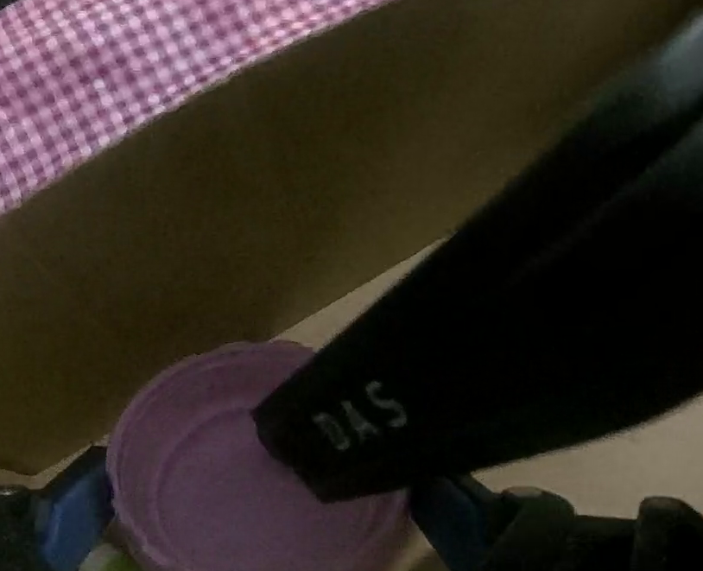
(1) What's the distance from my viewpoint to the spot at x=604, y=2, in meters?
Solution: 0.180
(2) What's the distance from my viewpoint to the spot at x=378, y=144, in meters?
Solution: 0.176
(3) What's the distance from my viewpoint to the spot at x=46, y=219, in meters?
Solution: 0.129
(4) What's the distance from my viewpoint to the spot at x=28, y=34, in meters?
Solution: 0.267
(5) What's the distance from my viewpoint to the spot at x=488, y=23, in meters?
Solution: 0.162
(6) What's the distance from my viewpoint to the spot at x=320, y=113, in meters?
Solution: 0.154
